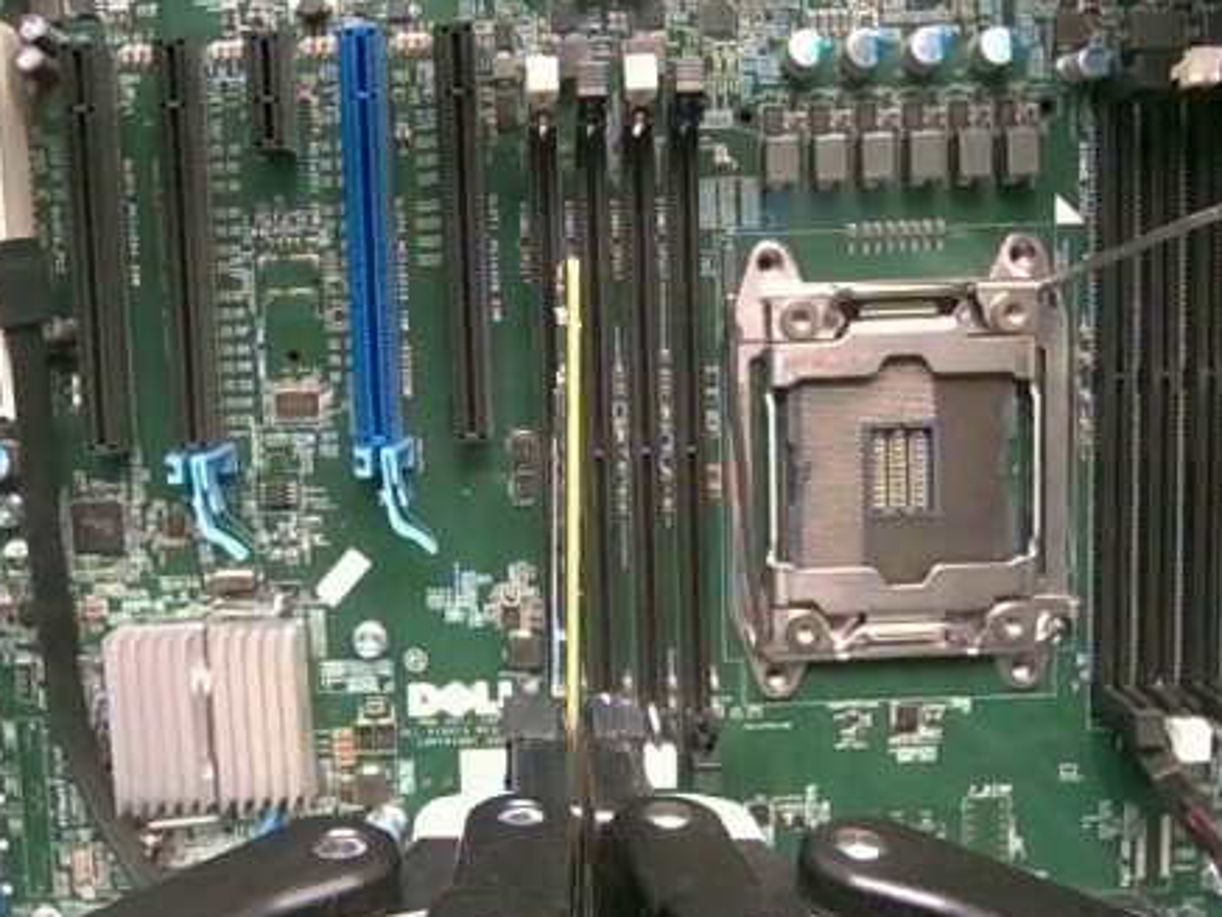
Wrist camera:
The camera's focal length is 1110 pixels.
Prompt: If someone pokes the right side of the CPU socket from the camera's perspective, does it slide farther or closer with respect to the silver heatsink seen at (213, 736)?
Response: Closer

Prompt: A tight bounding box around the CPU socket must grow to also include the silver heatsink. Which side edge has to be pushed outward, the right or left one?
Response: Left

